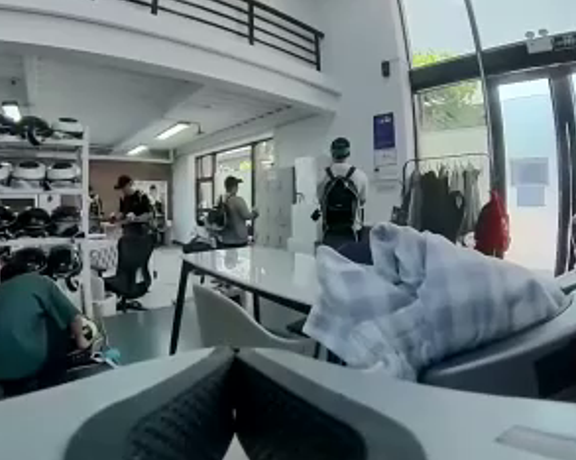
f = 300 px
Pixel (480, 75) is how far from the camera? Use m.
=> 2.969 m
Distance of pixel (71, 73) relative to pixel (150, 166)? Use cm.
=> 355.9 cm
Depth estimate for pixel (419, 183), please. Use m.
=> 3.260 m
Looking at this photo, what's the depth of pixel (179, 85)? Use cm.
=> 331.0 cm
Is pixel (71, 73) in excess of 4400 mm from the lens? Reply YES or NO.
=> NO
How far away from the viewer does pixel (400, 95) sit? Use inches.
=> 136.9 in
